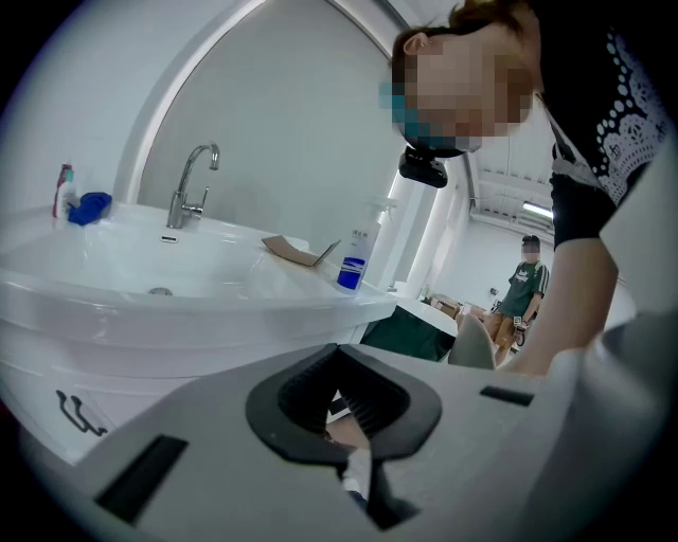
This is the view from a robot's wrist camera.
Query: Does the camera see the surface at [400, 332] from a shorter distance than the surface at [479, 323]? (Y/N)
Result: N
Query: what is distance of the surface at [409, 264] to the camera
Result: Around 206.7 cm
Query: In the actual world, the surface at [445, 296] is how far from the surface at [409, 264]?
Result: Around 149.0 cm
